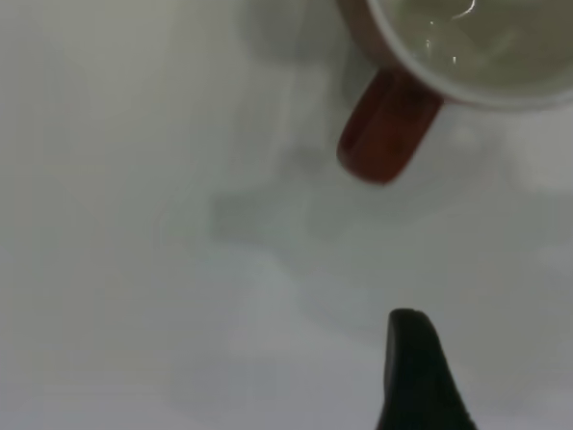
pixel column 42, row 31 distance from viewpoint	0.265 metres
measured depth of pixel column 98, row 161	0.282 metres
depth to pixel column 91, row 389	0.322 metres
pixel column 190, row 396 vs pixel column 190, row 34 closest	pixel column 190, row 34
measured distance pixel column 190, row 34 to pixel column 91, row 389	0.194 metres
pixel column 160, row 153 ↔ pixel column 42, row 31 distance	0.072 metres
